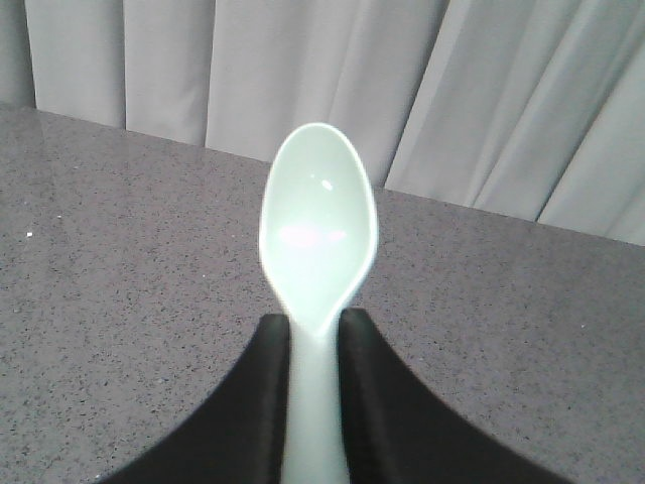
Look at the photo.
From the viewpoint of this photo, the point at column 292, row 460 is 4 inches away.
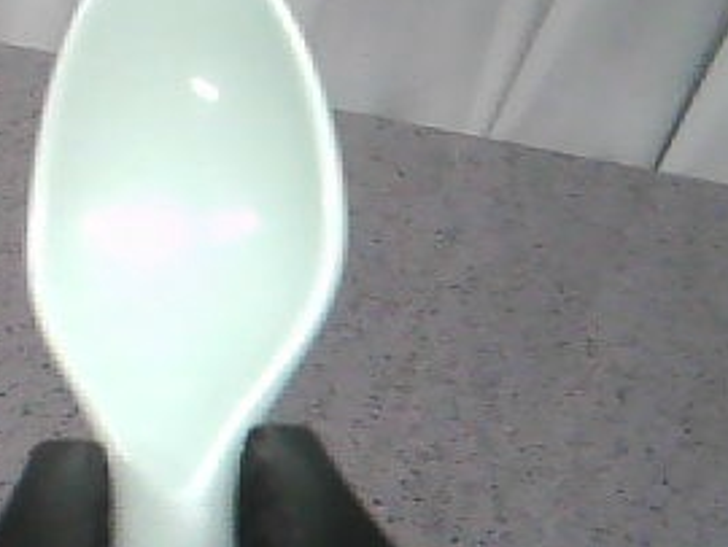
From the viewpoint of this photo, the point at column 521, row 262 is 26 inches away.
